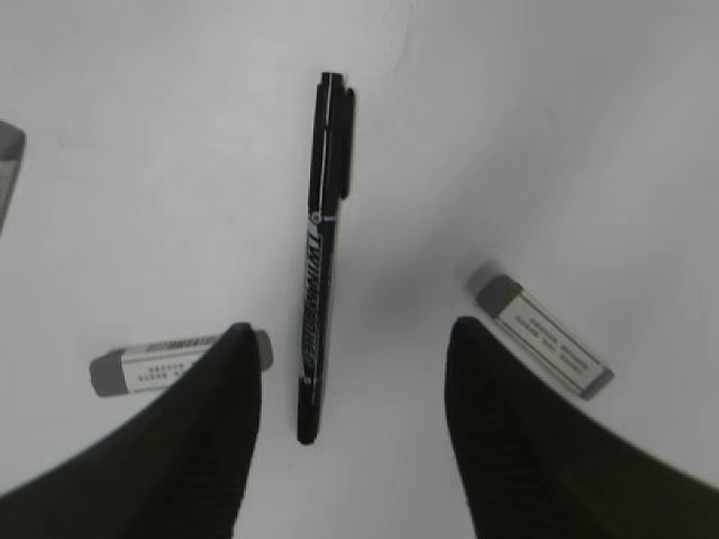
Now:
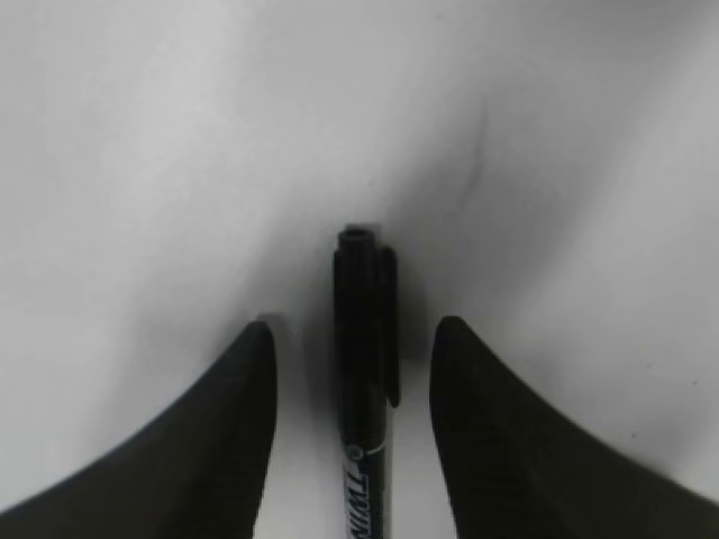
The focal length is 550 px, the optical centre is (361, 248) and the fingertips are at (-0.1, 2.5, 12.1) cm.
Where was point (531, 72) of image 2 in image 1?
out of view
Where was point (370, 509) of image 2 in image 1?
[321, 262]
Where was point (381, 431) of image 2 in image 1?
[333, 209]
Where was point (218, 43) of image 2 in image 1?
out of view
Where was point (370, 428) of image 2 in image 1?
[327, 200]
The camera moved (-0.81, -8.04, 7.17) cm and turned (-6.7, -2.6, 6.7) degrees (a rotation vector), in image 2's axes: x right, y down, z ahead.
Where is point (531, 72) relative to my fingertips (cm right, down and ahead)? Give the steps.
Same point in image 1: out of view, so can't triangulate
Estimated depth: about 10.7 cm
Right of the camera = (x - centre x) * depth / focal length = (531 - 361) * 10.7 / 550 = 3.3 cm
Down from the camera = (y - centre y) * depth / focal length = (72 - 248) * 10.7 / 550 = -3.4 cm
Offset = (right, down, depth) - fingertips = (3.3, -3.4, 10.7) - (-0.1, 2.5, 12.1) = (3.4, -5.9, -1.4) cm
Between the fingers? no
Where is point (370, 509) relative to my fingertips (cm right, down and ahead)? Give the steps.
Same point in image 1: (321, 262)
Lens distortion: small
Without the rotation = (321, 262) rotated by (6.7, 2.6, -6.7) degrees = (344, 201)
Shift in y = 201 - 509 = -308 px
Pixels from centre = 201 - 248 = -47 px
Depth = (focal length * move down - pixels from centre * move ahead) / shift = (550 * (-8.04) - (-47) * 7.17) / (-308) = (-4422 - (-336.99)) / (-308) = -4085.01 / (-308) = 13.3 cm
Right of the camera = (x - centre x) * depth / focal length = (370 - 361) * 13.3 / 550 = 0.2 cm
Down from the camera = (y - centre y) * depth / focal length = (509 - 248) * 13.3 / 550 = 6.3 cm
Offset = (right, down, depth) - fingertips = (0.2, 6.3, 13.3) - (-0.1, 2.5, 12.1) = (0.3, 3.8, 1.2) cm
Between the fingers? no
